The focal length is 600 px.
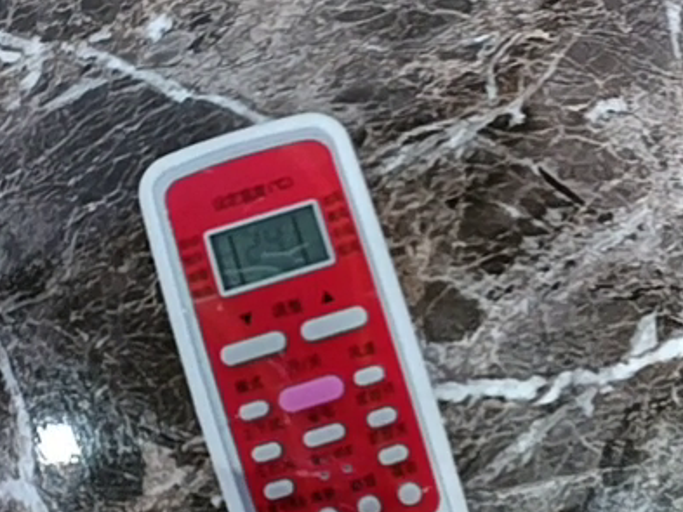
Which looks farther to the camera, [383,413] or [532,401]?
[532,401]

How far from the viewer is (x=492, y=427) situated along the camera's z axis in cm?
14.9

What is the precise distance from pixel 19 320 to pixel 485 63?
0.496ft

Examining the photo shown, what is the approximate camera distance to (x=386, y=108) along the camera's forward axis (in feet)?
0.530

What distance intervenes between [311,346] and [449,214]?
0.053 metres

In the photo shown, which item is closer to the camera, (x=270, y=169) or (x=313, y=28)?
(x=270, y=169)

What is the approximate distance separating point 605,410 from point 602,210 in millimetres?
56

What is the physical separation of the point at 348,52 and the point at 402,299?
74 millimetres

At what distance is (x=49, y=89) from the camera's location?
0.158 m

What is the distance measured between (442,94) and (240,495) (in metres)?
0.118

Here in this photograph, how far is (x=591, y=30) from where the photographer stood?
170 millimetres

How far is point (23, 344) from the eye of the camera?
14.5 centimetres

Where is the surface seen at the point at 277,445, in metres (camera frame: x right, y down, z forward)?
(-0.014, 0.042, 0.128)

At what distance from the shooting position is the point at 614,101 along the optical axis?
0.166 metres

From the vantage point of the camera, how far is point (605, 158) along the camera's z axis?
163mm

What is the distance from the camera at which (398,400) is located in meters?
0.132

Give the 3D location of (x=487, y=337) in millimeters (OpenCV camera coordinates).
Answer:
(38, 21, 152)

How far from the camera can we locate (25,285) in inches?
5.82

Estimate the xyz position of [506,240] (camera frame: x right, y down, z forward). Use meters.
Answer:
(0.045, -0.004, 0.157)

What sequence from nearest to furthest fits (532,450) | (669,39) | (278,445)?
(278,445) → (532,450) → (669,39)

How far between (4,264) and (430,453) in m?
0.123

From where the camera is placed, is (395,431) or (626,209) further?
(626,209)

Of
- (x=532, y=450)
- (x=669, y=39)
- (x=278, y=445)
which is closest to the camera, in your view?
(x=278, y=445)
